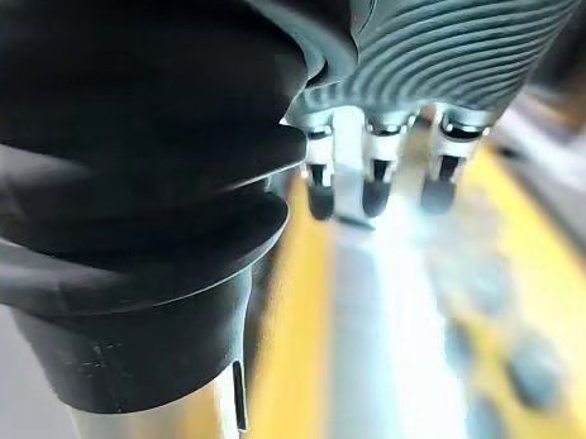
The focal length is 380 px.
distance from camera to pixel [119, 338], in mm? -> It's about 62mm away.
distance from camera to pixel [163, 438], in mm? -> It's about 72mm away.
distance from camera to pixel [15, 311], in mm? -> It's about 60mm away.
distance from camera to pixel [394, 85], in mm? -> It's about 95mm away.
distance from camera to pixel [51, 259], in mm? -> It's about 56mm away.
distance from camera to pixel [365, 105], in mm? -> It's about 104mm away.
